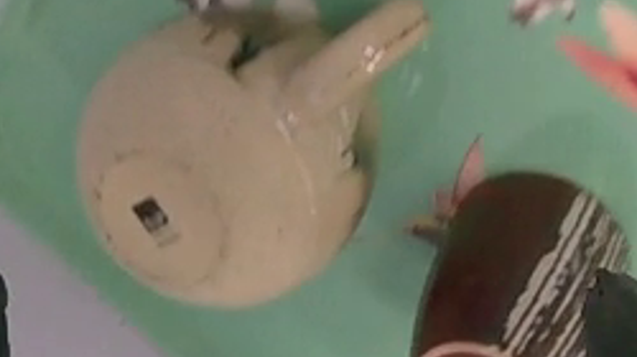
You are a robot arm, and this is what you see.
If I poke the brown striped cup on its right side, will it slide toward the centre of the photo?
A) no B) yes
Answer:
B)
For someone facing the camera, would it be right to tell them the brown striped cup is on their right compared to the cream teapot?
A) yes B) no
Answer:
B)
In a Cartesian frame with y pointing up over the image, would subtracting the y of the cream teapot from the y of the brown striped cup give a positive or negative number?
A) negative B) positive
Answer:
A)
